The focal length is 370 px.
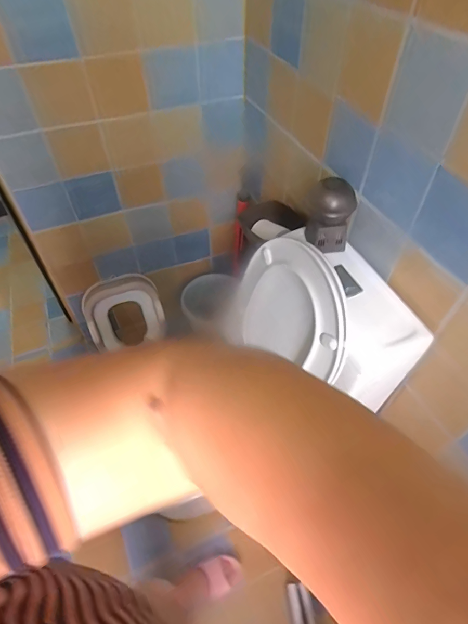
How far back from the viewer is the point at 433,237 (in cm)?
64.1

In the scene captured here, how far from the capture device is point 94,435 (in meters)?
0.163

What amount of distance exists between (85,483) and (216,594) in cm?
110.0

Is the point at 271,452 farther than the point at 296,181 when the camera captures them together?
No

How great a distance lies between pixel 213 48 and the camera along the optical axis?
970 millimetres

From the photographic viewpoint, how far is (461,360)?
64.9cm

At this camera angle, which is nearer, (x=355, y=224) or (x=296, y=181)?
(x=355, y=224)

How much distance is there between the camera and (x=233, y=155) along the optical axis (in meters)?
1.218

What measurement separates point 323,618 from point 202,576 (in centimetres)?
33.0

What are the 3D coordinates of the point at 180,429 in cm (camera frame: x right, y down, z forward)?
(-2.4, 5.3, 16.7)

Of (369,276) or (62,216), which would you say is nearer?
(369,276)

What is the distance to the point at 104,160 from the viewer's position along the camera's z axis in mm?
1085

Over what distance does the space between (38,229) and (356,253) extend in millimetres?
984

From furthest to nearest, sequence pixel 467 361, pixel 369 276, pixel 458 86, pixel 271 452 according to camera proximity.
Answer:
pixel 369 276 → pixel 467 361 → pixel 458 86 → pixel 271 452

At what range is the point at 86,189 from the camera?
1.148 metres

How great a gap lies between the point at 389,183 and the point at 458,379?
1.234 ft

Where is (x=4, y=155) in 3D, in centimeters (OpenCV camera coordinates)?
(-61.5, -42.1, 98.9)

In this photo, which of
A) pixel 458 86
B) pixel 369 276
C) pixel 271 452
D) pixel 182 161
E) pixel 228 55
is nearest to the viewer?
pixel 271 452

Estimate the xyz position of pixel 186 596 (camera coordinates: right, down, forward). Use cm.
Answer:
(-12.9, 78.1, 101.3)

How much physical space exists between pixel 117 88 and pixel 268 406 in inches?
49.73

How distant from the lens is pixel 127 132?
104.1cm

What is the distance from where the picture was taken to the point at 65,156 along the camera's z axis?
1.037 m

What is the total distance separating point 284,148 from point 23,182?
0.759 metres
